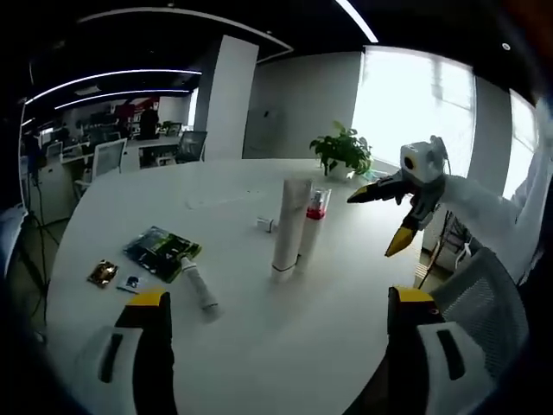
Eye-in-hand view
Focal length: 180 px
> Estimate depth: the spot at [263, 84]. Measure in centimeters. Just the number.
331.8
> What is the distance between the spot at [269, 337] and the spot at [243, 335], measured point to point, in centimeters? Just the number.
3.5
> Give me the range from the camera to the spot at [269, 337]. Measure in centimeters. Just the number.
19.9
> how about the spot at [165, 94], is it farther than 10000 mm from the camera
No
